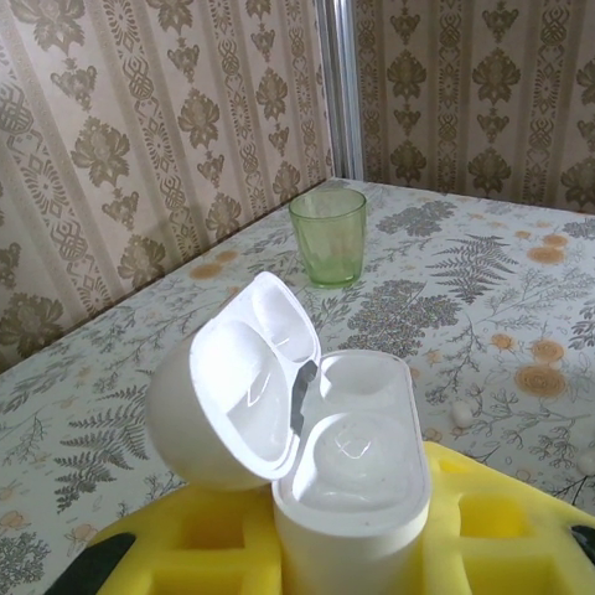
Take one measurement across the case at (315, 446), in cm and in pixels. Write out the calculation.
Actual size ≈ 4.1 cm
Opposite edges: (203, 326), (413, 550)
Size in pixels = √((413 − 203)² + (550 − 326)²) = 307 px
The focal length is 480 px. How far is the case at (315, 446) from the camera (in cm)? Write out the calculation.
Distance from the camera = focal length × actual size ÷ size in pixels = 480 × 4.1 ÷ 307 = 6.4 cm
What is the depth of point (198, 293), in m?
0.563
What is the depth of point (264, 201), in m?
0.751
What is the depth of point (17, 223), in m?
0.468
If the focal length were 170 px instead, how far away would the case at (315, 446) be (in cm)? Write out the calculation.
Distance from the camera = focal length × actual size ÷ size in pixels = 170 × 4.1 ÷ 307 = 2.3 cm
